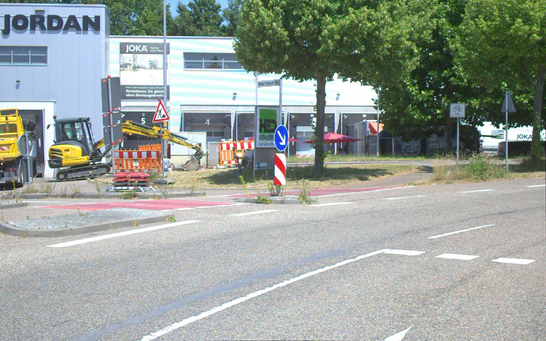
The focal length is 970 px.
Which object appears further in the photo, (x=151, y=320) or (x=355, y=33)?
(x=355, y=33)

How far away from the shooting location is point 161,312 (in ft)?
28.6

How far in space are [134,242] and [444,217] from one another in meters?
7.11

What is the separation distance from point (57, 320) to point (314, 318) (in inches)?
86.9

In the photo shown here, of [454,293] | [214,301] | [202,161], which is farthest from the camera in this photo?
[202,161]

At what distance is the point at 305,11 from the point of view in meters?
30.2

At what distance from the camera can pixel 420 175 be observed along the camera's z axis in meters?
34.0

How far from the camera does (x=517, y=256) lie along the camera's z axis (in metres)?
13.4

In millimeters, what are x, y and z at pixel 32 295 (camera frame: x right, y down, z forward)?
(-2349, 1254, 9582)

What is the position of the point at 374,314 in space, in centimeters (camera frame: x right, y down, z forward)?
(94, 133, 885)

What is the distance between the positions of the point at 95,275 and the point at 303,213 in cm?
856

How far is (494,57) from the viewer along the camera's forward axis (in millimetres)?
33531

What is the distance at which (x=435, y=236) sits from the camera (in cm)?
1574

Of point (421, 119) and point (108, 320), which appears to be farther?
point (421, 119)

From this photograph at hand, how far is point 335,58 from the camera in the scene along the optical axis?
31327mm

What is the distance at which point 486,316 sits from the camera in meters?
8.89

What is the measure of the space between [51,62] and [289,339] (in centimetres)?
5888

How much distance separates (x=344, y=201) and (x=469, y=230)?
6.36m

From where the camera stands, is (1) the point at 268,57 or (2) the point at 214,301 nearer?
(2) the point at 214,301

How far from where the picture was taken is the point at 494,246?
14.5m

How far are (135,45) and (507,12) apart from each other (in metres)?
41.1

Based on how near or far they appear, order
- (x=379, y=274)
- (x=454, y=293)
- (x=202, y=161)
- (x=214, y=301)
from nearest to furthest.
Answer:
(x=214, y=301), (x=454, y=293), (x=379, y=274), (x=202, y=161)

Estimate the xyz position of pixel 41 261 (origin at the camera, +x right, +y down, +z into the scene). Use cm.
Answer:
(-285, 116, 1210)
